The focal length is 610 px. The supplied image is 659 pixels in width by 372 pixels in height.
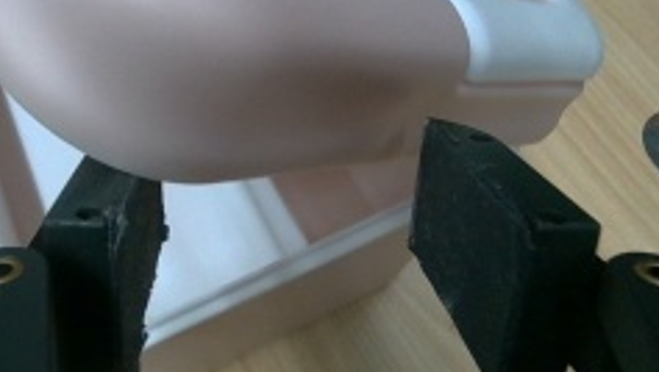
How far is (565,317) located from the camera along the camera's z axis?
8.0 centimetres

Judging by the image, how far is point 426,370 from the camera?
0.935 feet

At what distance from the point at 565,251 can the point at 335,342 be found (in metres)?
0.218

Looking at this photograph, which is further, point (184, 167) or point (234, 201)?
point (234, 201)

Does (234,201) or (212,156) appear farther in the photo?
(234,201)

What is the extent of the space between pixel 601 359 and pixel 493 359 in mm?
12

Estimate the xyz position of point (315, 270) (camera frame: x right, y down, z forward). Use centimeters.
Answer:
(-0.4, 2.2, 16.3)

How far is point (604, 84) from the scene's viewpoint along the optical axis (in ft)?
1.202

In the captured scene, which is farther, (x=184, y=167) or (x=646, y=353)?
(x=184, y=167)

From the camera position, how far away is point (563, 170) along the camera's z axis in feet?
1.111

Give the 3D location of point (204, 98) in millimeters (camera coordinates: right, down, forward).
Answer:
(-17, -12, 81)

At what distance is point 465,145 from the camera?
9.7cm

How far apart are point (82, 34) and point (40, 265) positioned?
3.1 cm

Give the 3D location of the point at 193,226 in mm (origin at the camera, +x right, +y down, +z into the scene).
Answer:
(-65, 19, 286)

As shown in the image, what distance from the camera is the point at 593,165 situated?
34.3 cm

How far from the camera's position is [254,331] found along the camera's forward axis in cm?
24.8

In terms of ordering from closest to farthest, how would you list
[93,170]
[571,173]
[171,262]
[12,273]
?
[12,273] < [93,170] < [171,262] < [571,173]

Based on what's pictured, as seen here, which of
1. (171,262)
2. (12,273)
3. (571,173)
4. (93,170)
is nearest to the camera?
(12,273)

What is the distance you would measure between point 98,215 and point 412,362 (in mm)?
235

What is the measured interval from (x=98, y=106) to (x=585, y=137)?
1.044ft

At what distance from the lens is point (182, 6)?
7.5 cm

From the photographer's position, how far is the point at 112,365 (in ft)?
0.239
